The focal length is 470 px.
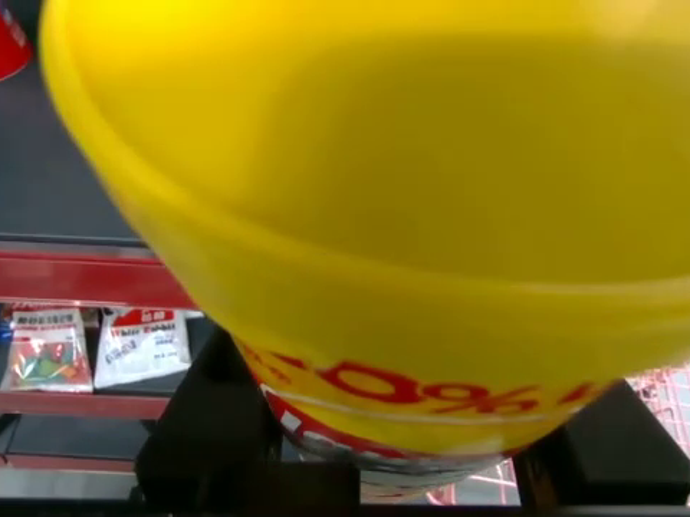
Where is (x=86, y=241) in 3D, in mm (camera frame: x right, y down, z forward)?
(-165, -10, 298)

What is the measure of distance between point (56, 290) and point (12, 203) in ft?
0.22

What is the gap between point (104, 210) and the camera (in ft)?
1.01

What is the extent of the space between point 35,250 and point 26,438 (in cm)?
95.9

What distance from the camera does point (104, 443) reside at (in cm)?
101.4

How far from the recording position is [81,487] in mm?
1056

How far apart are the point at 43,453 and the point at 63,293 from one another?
0.92 meters

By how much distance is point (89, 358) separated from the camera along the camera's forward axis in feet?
2.23

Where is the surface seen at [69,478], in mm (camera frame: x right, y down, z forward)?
(-625, 501, 1059)

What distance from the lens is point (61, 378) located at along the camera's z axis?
66.6 cm

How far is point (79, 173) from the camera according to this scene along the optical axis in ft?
1.07

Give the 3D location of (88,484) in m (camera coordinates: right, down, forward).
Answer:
(-0.583, 0.515, 1.060)

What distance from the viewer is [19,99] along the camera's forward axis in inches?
14.35

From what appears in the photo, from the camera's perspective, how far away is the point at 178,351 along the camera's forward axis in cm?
67.5

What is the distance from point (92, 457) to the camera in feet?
3.29

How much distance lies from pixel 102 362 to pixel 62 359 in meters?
0.06

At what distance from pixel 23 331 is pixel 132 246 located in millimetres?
520

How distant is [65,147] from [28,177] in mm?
33
